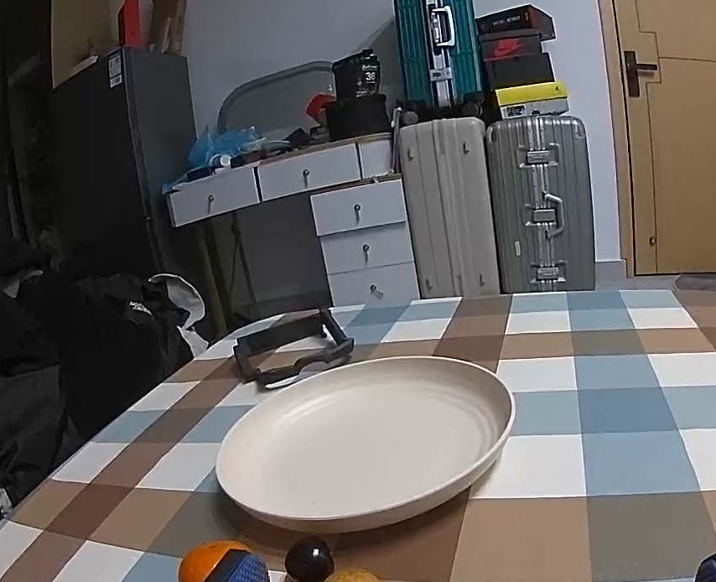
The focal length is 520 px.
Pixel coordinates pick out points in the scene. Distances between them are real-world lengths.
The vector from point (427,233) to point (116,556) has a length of 166.8 cm.
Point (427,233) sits 185.1 cm from the camera.
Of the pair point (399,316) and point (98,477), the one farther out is point (399,316).
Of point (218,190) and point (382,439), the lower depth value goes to point (382,439).
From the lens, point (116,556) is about 27.5 cm away.
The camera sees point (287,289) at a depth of 256.2 cm.
